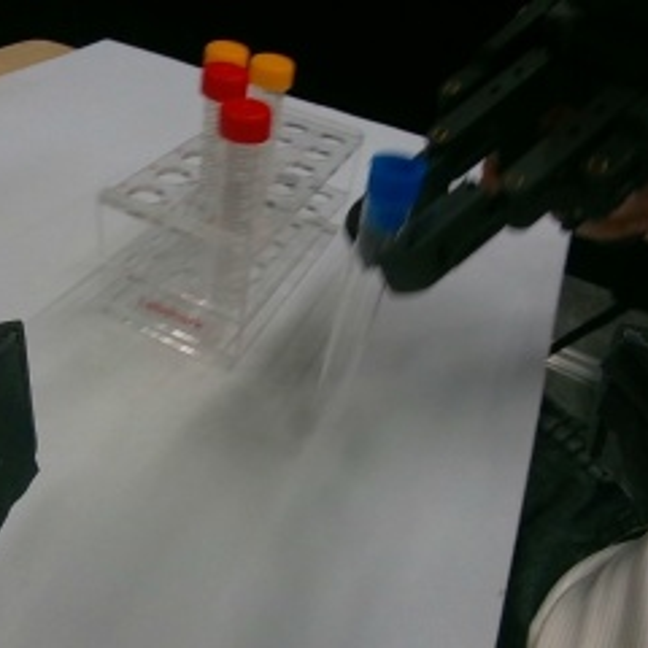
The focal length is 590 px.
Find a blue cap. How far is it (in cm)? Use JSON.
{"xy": [398, 168], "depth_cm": 17.2}
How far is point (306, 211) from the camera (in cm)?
36.1
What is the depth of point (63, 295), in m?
0.320
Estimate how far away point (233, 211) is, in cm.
24.9
